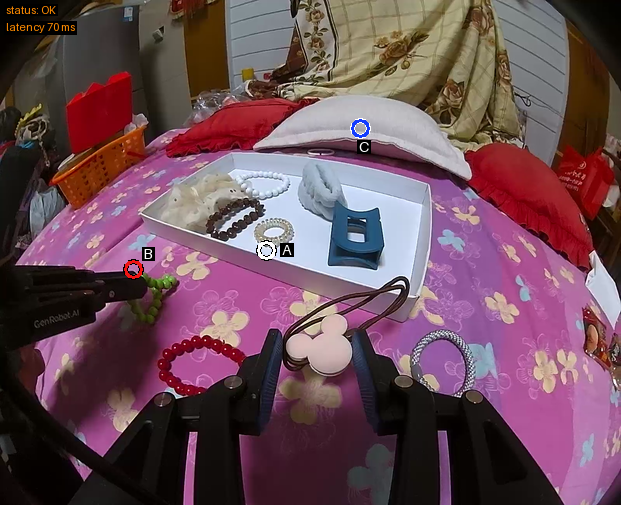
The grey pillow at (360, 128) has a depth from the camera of 37 cm.
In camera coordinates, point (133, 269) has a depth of 23 cm.
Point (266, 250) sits 24 cm from the camera.
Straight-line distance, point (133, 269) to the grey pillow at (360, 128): 42 cm.
